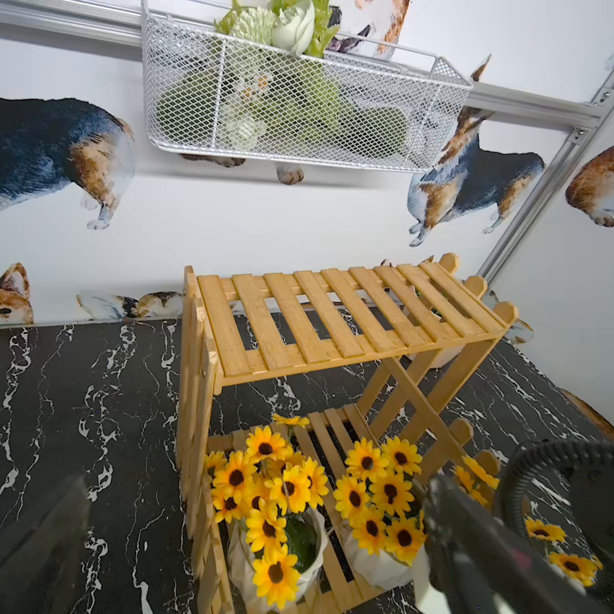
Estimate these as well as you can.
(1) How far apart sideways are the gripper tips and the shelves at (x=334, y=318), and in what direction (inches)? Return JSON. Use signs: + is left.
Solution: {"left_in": -2.5}
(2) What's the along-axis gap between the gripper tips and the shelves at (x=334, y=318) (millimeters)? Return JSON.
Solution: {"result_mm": 183}
